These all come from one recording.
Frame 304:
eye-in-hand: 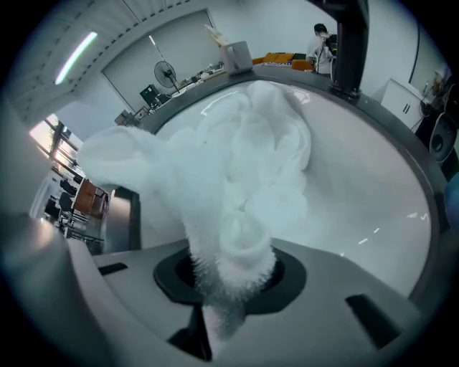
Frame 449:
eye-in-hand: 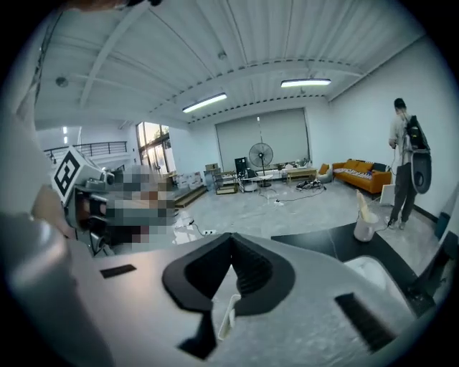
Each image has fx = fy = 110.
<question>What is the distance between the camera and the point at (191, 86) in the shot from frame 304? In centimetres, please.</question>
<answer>roughly 274 cm</answer>
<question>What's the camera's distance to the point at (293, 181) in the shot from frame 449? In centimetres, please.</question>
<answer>roughly 352 cm</answer>
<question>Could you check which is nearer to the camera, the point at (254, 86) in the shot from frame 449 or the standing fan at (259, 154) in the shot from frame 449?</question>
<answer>the point at (254, 86) in the shot from frame 449</answer>
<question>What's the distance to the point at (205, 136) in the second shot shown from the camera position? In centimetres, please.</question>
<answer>roughly 430 cm</answer>
